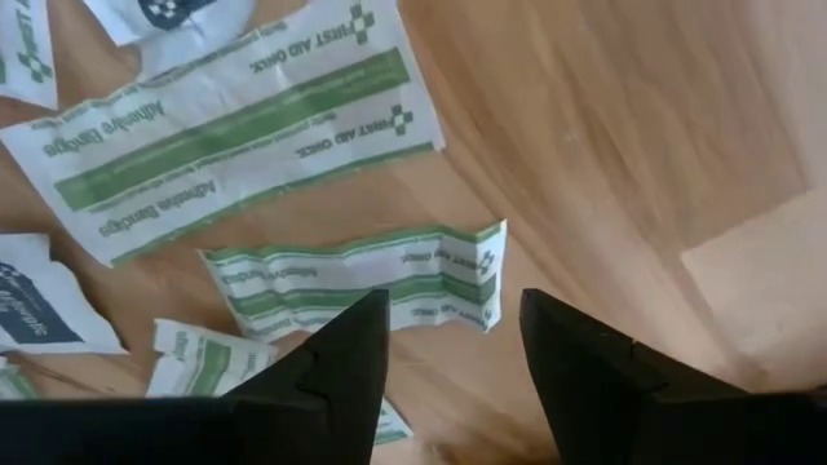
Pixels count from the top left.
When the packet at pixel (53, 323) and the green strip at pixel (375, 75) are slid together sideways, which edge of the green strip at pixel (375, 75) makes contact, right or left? left
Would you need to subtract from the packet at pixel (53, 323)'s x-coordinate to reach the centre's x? no
